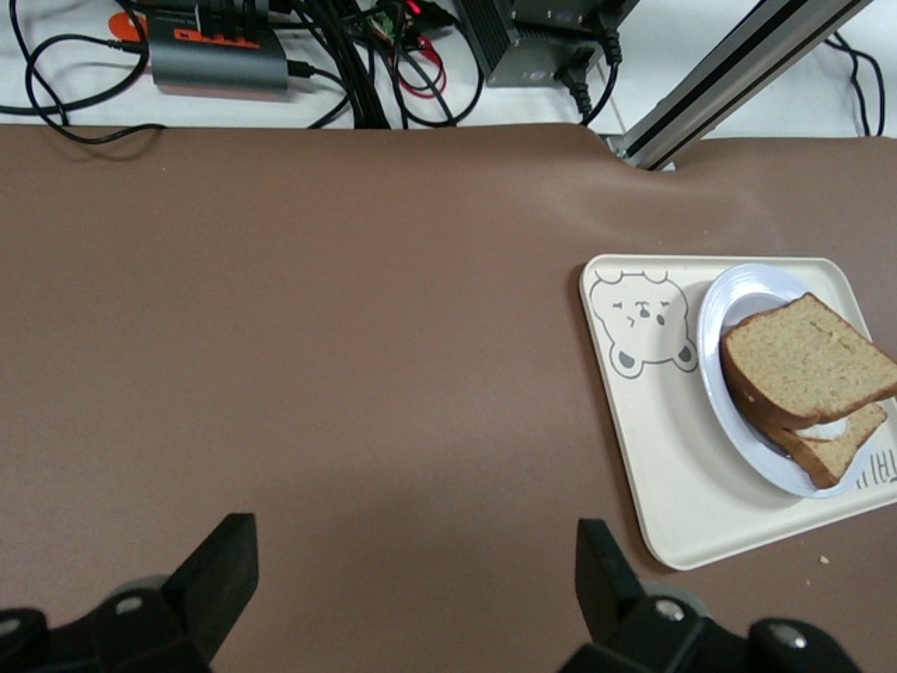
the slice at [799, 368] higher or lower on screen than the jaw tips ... Higher
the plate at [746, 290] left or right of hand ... Right
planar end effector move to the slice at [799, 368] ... Right 11.9 inches, then up 0.6 inches
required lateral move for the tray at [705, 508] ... Right
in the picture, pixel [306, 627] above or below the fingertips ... Below
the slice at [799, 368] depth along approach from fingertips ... 11.5 inches
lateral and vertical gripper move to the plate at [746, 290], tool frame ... Right 10.9 inches, then up 3.2 inches
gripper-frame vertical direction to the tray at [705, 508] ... Down
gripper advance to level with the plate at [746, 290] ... 13.3 inches
